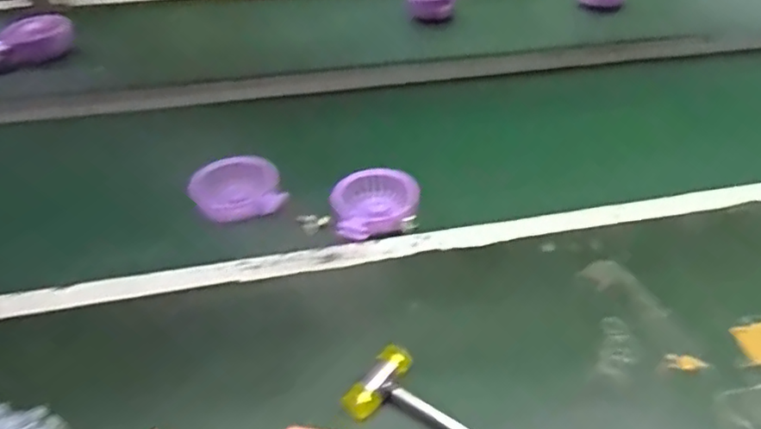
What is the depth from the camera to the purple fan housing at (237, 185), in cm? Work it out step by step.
Opposite edges: (188, 196), (279, 175)
Actual size across the view ≈ 10.6 cm
Size in pixels = √((279 − 188)² + (196 − 175)²) = 93 px
Focal length ≈ 590 px
Distance from the camera = focal length × actual size ÷ size in pixels = 590 × 10.6 ÷ 93 = 67.2 cm
